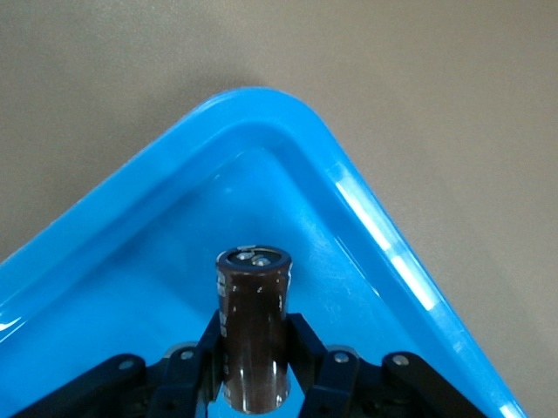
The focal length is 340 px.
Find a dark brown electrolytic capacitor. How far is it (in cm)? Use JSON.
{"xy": [253, 273], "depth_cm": 11.9}
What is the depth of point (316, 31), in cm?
15.7
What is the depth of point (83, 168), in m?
0.159
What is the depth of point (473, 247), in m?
0.186
